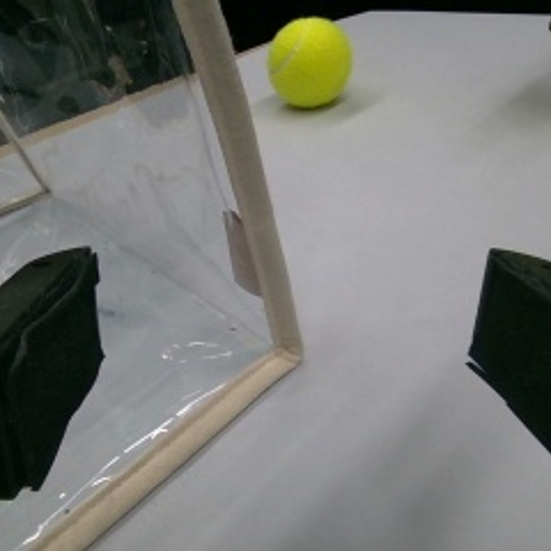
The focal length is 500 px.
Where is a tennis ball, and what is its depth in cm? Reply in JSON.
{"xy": [308, 63], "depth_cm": 37.3}
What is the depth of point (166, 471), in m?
0.165
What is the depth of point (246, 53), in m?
0.584
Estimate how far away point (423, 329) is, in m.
0.201
